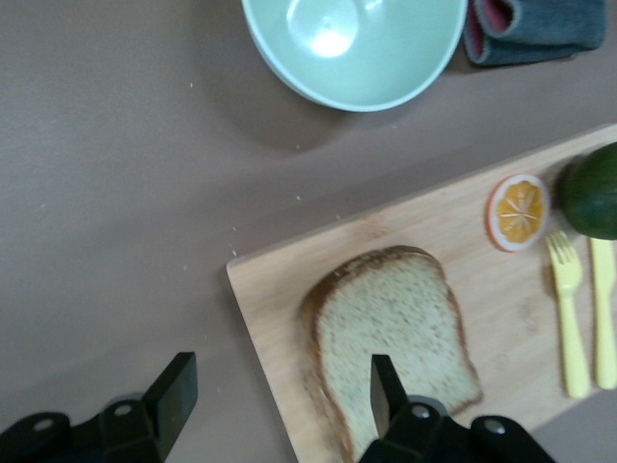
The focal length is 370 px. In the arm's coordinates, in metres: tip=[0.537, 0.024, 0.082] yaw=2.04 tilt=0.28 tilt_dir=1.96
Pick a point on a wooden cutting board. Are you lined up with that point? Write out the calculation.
Wooden cutting board: pixel (289, 280)
Where the gripper would land: (258, 310)
Gap right in the image: about 0.021 m
Gap up in the image: about 0.019 m
Image right, in the arm's axes = (cos(yaw), sin(yaw)) = (cos(2.04), sin(2.04)) = (-0.452, 0.892)
Image up, in the arm's axes = (-sin(yaw), cos(yaw)) = (-0.892, -0.452)
Move = gap right * image right + gap up * image up = 0.021 * (-0.452, 0.892) + 0.019 * (-0.892, -0.452) = (-0.026, 0.010) m
New position = tip + move = (0.537, 0.024) + (-0.026, 0.010) = (0.511, 0.034) m
Distance to move = sqrt((-0.026)^2 + 0.010^2) = 0.028 m
Lined up (within 0.02 m)? 0.028 >= 0.02, so no
